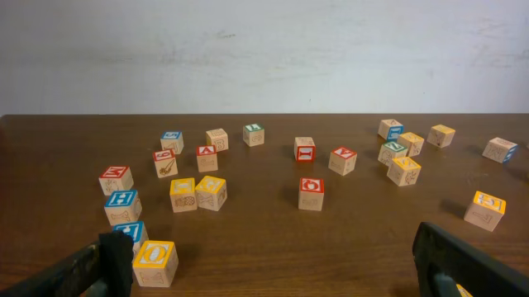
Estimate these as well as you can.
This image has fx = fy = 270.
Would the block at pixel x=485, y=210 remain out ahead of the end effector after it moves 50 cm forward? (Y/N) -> N
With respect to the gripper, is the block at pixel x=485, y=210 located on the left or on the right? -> right
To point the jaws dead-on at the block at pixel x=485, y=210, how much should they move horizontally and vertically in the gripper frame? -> right by 26.8 cm; down by 13.7 cm
